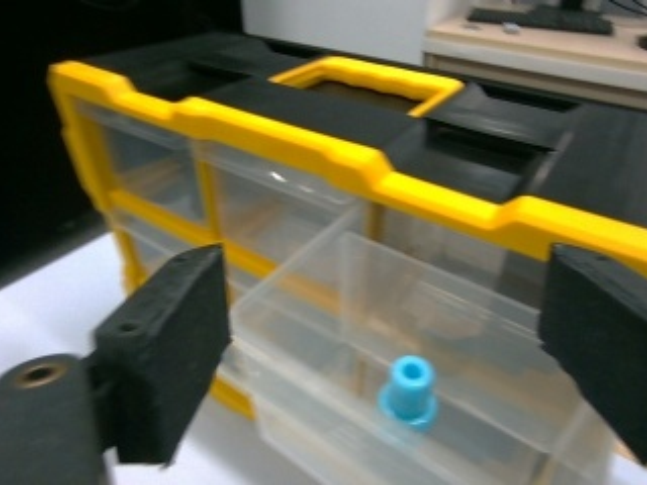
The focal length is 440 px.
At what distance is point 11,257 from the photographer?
1.395 meters

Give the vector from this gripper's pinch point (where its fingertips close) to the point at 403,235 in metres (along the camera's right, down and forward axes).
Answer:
(0.026, -0.010, 0.109)

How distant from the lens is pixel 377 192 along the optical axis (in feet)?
0.628

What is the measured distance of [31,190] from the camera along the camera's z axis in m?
1.365

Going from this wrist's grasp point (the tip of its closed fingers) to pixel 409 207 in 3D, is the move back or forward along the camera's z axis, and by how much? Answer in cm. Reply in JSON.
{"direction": "forward", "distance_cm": 7.2}

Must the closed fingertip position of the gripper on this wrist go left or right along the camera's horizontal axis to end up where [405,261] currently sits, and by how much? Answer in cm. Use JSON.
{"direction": "right", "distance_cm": 1.9}

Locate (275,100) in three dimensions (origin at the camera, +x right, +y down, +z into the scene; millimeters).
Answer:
(-27, -82, 253)

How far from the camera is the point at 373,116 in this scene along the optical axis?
9.25 inches

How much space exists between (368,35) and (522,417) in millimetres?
1201

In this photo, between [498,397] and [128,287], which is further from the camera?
[128,287]

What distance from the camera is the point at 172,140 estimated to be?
0.266 metres

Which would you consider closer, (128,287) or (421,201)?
(421,201)

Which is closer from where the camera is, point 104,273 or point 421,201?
point 421,201

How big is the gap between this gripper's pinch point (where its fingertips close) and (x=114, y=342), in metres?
0.065

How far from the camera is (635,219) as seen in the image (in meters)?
0.154

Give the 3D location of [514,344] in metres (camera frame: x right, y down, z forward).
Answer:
(0.075, 0.040, 0.168)

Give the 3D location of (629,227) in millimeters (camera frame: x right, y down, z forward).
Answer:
(110, -5, 150)

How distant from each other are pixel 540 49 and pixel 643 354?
1090 millimetres

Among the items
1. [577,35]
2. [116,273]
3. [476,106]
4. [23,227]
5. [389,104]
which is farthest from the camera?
[23,227]

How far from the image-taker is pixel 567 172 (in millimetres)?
183

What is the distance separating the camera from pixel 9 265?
1.394 metres

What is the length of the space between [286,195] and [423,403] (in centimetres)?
13.0

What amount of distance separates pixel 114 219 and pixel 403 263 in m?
0.282

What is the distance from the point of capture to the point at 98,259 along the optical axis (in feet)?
2.085

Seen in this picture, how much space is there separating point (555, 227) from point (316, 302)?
10.3cm

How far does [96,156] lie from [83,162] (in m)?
0.013

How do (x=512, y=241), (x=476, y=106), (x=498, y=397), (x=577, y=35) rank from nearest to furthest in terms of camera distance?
(x=512, y=241) < (x=498, y=397) < (x=476, y=106) < (x=577, y=35)
